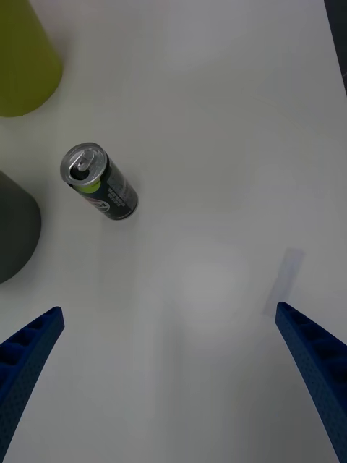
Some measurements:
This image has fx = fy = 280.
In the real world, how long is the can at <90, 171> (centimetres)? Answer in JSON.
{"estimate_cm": 11.0}
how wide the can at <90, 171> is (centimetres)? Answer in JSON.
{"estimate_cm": 4.9}
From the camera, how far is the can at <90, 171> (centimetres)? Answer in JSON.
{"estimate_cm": 29.2}
